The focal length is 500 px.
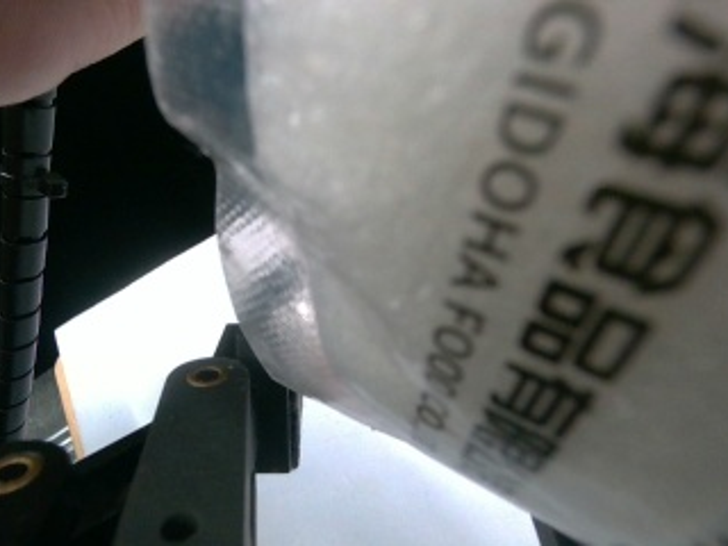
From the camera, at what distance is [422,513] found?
0.724 feet

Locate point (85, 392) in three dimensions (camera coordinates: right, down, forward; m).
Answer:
(-0.188, 0.081, 0.320)

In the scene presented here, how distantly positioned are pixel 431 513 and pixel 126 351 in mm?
233

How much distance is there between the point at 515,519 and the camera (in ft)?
0.692

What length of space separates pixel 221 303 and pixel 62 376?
12.5 centimetres

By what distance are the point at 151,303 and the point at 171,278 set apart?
0.027 meters

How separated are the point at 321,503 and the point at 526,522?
0.091m

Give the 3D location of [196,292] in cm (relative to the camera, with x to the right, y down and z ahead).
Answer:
(-12.5, 1.4, 36.2)

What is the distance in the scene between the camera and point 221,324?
33.3 cm

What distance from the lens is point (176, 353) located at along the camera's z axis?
0.322m

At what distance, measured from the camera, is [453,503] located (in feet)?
0.723

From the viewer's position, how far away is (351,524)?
0.223 m

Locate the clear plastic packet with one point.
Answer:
(553, 228)

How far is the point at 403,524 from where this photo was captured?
0.219m

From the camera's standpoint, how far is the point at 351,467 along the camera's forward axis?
242 mm
